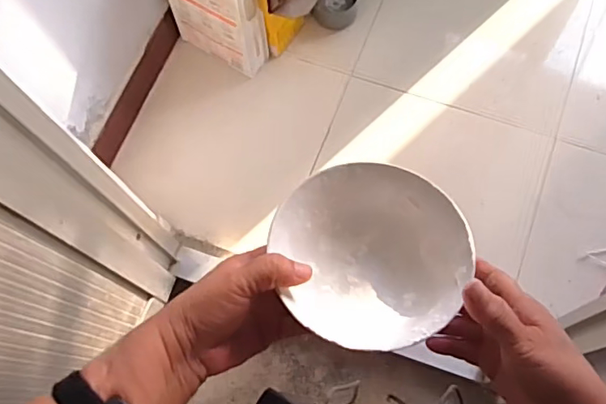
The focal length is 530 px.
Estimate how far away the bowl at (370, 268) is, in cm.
41.9
